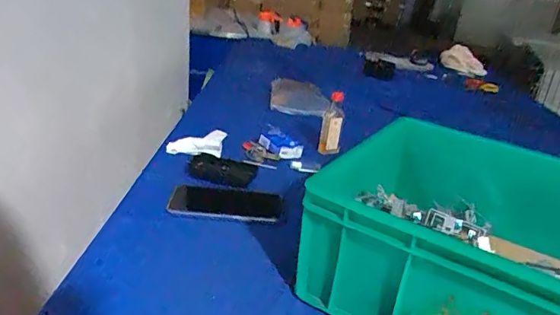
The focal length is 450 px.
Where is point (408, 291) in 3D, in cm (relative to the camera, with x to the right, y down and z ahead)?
(12.2, 12.7, 42.9)

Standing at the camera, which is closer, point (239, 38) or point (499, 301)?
point (499, 301)

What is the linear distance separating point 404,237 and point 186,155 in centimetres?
46.6

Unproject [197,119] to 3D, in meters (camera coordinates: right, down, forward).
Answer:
(-0.290, -0.135, 1.582)

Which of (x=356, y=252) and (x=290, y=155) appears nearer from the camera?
(x=356, y=252)

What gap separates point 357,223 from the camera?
426mm

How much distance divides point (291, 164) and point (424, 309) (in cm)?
40.5

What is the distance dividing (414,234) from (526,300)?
9.8 centimetres

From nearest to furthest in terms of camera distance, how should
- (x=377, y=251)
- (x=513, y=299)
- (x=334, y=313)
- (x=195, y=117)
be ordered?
(x=513, y=299) → (x=377, y=251) → (x=334, y=313) → (x=195, y=117)

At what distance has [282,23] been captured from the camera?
1.63m

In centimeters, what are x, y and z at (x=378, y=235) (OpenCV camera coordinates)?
(9.2, 7.3, 41.9)

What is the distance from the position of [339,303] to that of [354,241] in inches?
3.38

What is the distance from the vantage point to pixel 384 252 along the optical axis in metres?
0.42

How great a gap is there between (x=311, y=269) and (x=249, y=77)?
3.262ft

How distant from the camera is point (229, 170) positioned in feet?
2.44

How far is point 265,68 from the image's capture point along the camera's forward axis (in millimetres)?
1366

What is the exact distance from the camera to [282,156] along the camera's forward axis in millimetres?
803

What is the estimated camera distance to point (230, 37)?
174.3 cm

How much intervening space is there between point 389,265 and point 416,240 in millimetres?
44

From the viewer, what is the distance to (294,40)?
1499mm

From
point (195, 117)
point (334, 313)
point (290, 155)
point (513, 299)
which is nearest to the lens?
point (513, 299)

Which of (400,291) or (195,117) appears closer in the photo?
(400,291)

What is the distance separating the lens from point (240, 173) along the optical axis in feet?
2.40
